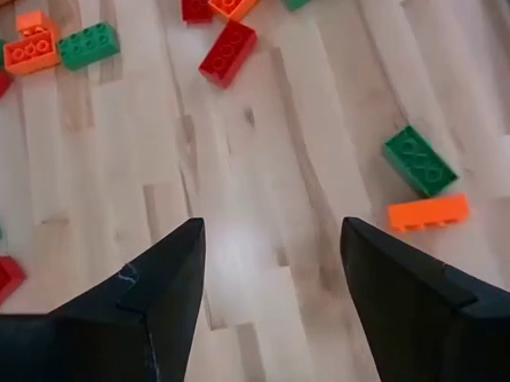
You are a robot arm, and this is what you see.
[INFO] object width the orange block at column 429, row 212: 2.5 cm
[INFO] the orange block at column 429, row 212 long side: 6.7 cm
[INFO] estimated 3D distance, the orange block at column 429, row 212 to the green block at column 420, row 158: 5.0 cm
